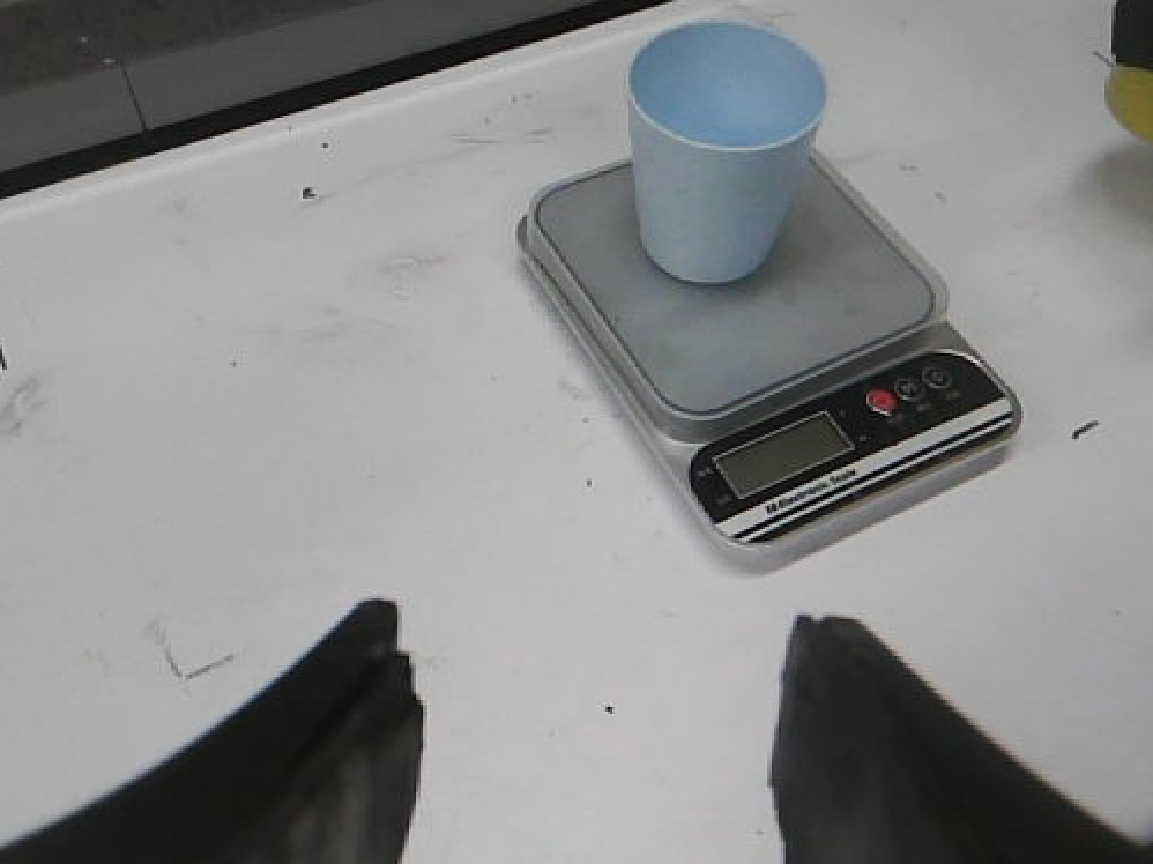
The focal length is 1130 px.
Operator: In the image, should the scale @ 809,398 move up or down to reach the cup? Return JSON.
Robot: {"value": "up"}
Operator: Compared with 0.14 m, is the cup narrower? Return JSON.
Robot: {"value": true}
